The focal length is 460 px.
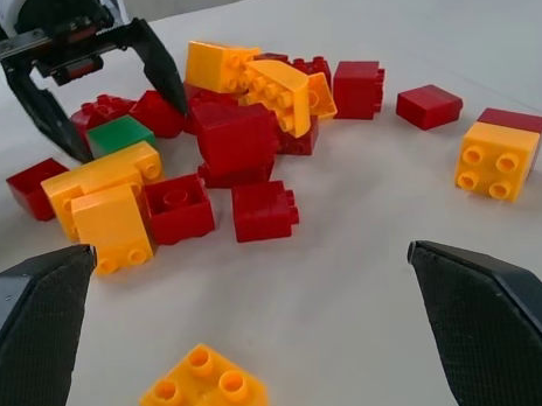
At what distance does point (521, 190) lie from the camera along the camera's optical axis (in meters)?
0.250

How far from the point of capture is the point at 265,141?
0.250 metres

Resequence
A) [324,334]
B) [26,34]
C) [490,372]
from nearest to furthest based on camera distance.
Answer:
[490,372] < [324,334] < [26,34]

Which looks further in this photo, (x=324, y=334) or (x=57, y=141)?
(x=57, y=141)

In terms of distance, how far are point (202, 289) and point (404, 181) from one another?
0.426 ft

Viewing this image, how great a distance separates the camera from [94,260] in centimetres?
10.4

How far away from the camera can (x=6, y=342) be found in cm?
5.9

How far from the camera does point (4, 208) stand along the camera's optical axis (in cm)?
27.1

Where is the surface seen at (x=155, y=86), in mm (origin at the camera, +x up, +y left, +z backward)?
(78, 78, -310)

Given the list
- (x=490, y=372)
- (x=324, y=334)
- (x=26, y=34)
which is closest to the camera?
(x=490, y=372)

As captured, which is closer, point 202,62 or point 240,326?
point 240,326

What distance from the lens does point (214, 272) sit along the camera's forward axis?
0.719 feet

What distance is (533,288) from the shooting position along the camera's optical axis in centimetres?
7.5

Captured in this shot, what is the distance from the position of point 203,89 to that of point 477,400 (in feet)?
0.959

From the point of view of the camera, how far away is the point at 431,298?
97 mm

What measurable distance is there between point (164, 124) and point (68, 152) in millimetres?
71

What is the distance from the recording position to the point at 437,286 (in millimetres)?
95

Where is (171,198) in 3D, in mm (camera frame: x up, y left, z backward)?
(2, 52, -237)

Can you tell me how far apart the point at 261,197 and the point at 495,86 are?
0.223 meters

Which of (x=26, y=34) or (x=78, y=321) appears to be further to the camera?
(x=26, y=34)

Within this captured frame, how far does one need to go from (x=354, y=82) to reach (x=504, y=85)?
125 mm

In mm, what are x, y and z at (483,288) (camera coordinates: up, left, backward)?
(-14, -35, -78)

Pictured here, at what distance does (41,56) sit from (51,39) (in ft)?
0.048
